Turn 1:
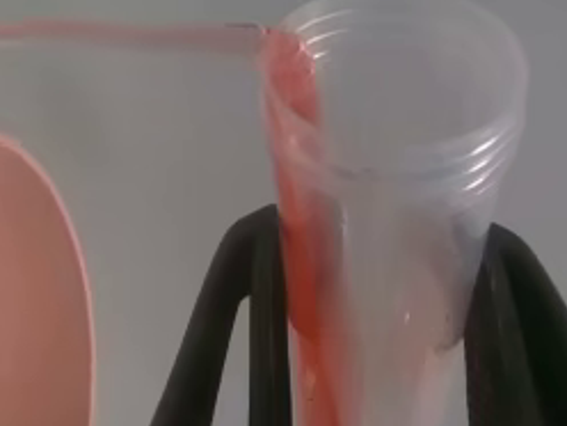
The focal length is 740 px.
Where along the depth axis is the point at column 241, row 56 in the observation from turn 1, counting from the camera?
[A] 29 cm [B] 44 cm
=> A
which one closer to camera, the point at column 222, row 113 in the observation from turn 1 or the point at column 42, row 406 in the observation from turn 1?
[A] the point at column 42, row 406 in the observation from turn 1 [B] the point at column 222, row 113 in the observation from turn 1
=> A
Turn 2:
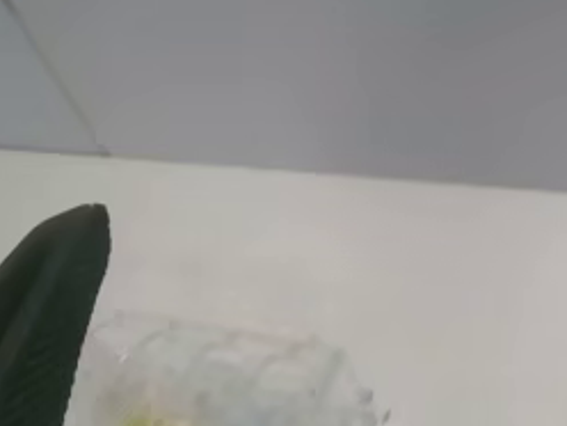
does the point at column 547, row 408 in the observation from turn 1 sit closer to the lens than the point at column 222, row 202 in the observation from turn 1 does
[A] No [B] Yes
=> B
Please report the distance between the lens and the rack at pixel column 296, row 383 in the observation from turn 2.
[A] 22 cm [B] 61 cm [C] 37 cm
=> C
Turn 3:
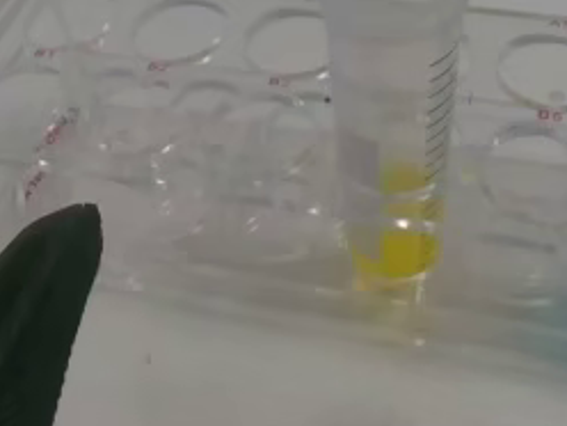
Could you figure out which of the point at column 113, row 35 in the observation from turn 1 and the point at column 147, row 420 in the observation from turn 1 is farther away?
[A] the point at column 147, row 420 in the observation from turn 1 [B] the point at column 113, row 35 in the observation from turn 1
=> A
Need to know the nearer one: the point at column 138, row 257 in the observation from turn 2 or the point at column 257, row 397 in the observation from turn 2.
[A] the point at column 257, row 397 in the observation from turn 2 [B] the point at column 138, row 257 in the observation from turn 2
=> A
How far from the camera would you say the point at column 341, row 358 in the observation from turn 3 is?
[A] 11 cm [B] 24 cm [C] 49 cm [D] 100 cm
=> B
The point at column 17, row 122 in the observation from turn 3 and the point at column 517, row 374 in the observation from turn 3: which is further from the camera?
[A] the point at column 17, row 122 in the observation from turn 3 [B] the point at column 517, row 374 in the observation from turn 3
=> A
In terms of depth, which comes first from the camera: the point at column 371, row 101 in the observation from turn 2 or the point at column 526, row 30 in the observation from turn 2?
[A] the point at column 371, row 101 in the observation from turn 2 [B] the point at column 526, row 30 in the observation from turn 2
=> B
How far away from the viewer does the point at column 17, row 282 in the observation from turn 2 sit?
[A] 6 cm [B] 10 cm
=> B
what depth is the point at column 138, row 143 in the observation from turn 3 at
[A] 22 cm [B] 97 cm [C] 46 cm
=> A
